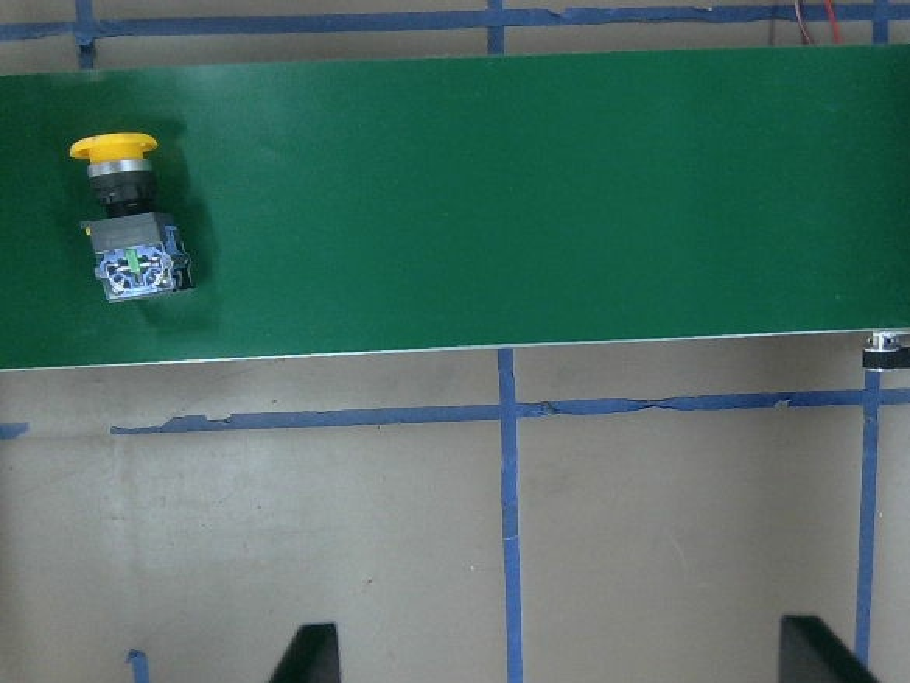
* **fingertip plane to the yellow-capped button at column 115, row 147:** 0.211 m
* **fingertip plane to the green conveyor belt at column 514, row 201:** 0.235 m
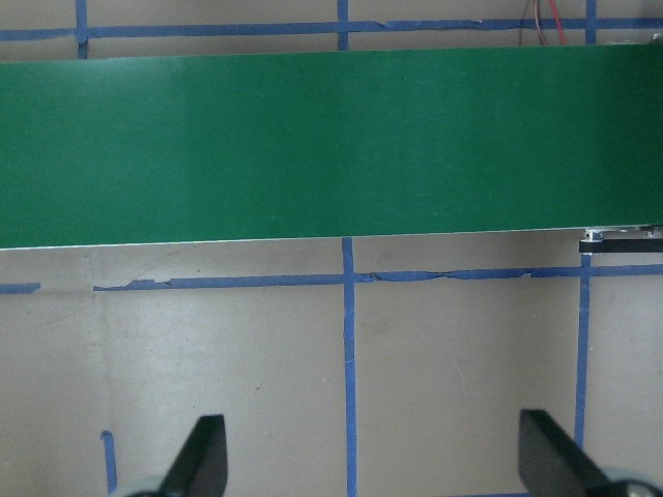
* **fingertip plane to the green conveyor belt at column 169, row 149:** 0.247 m
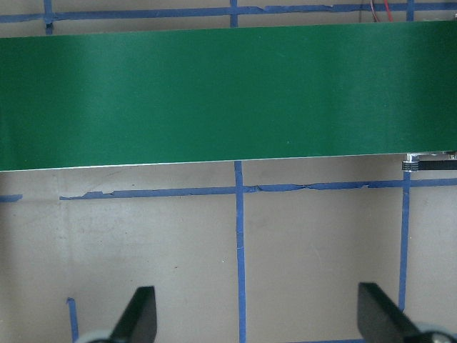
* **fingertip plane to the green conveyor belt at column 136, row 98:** 0.237 m
